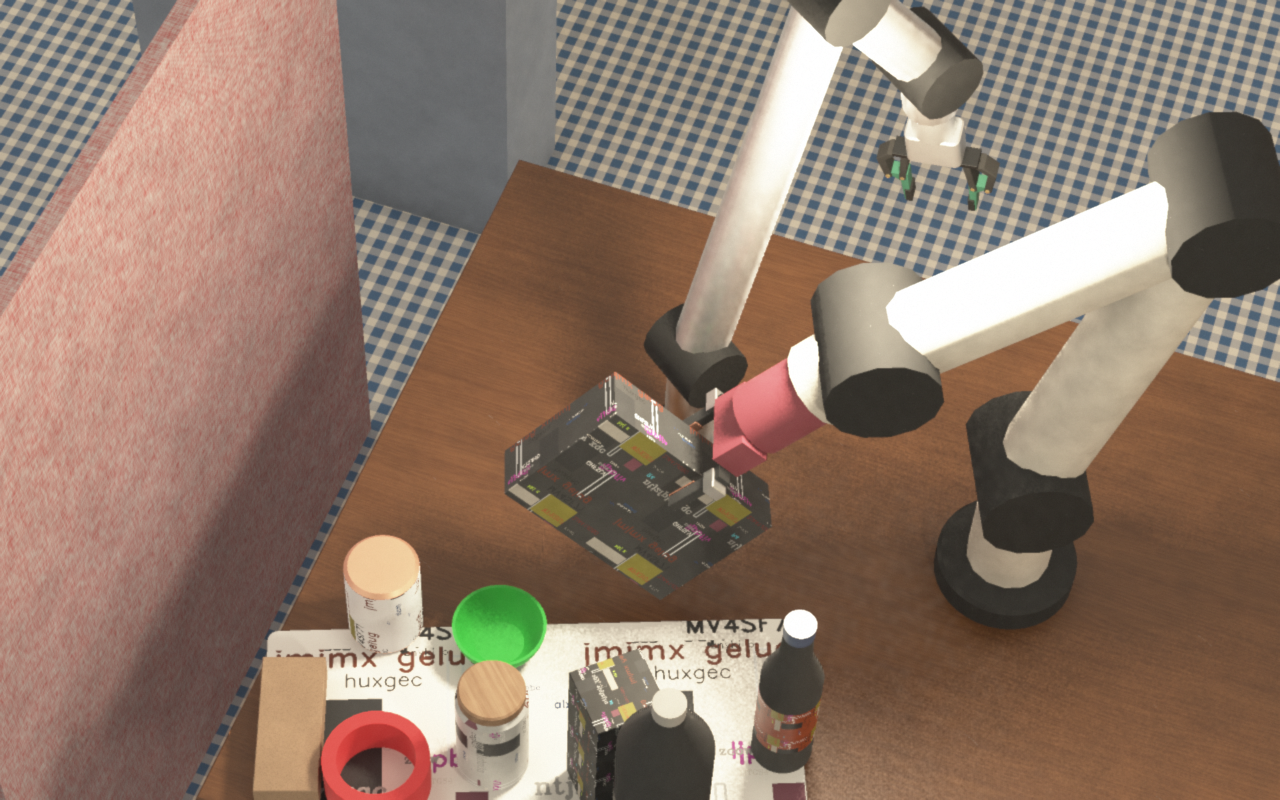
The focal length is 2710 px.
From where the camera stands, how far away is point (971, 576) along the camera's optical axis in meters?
2.73

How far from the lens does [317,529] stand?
3.55 m

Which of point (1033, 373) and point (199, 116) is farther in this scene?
point (1033, 373)

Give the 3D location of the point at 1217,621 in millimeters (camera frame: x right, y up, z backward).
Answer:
(587, -225, -2755)

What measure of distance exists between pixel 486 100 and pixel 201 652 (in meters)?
0.87

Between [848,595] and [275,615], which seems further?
[275,615]

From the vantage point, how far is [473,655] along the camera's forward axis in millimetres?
2689

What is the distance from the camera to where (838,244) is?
387.7 centimetres

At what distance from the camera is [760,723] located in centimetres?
258.5

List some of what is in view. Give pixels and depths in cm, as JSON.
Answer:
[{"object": "jar", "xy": [492, 725], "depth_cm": 251.0}]

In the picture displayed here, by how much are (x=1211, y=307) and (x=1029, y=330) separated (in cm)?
152.9

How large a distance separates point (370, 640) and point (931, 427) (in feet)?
2.12

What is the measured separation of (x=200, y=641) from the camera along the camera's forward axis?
3210 mm

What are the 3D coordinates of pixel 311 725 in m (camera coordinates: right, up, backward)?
(-0.317, -0.314, -2.613)

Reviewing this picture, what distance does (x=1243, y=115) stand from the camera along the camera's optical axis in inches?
91.00

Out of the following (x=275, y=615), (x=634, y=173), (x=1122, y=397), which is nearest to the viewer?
(x=1122, y=397)

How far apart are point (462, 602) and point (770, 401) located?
41.4 centimetres

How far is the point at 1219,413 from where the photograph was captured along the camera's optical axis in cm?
290.8
